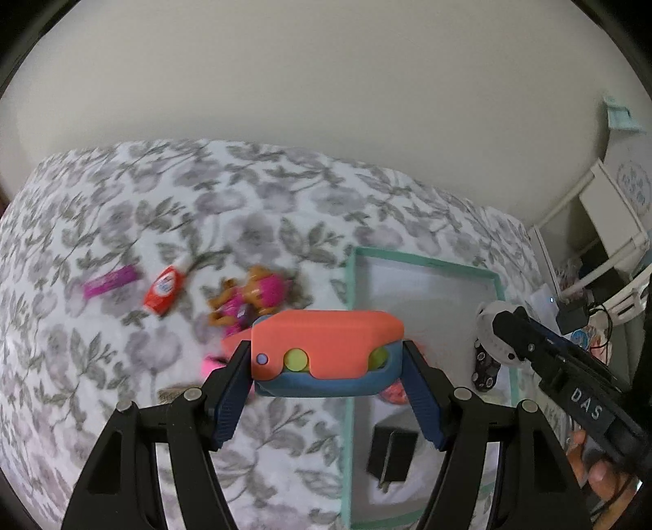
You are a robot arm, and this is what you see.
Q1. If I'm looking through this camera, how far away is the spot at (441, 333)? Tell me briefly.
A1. 27.6 cm or so.

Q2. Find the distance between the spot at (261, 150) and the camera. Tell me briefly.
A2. That's 35.8 cm.

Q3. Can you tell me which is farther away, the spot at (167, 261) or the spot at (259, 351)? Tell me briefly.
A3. The spot at (167, 261), it's more distant.

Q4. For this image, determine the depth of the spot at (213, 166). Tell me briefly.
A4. About 32.4 cm from the camera.

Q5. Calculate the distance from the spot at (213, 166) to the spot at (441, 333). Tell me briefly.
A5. Straight line: 39.2 cm.

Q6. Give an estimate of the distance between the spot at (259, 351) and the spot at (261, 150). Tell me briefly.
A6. About 35.8 cm.

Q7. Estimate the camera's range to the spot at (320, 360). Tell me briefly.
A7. 10.5 cm.

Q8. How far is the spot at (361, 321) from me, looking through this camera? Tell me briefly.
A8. 10.9 cm.

